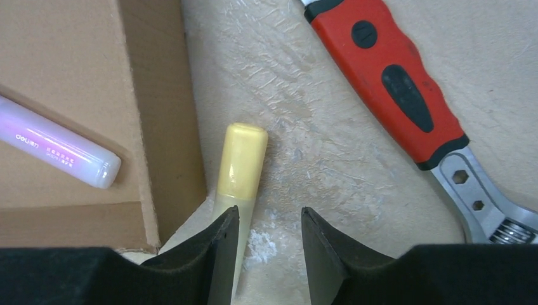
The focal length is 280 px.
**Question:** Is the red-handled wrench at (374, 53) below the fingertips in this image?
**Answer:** No.

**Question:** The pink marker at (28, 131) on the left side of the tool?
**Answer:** Yes

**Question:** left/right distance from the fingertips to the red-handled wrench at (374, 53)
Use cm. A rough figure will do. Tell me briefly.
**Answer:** My estimate is 5 centimeters to the right.

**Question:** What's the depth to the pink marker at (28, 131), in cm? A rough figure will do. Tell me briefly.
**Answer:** 15 centimeters.

